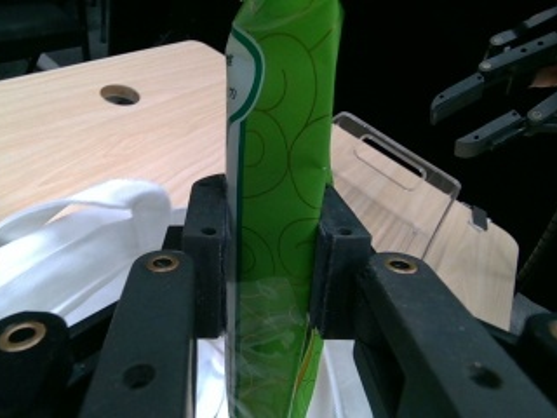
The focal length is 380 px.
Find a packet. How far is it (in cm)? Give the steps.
Pixel: (282, 157)
Endpoints: (228, 205), (318, 210)
Span in pixels = √((318 - 228)² + (210 - 205)²) = 90 px
Real span ≈ 2.0 cm
Distance = focal length × real span / span in pixels = 380 × 2.0 / 90 = 8.4 cm
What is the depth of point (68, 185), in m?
0.351
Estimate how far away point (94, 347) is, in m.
0.071
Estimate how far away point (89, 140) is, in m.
0.403
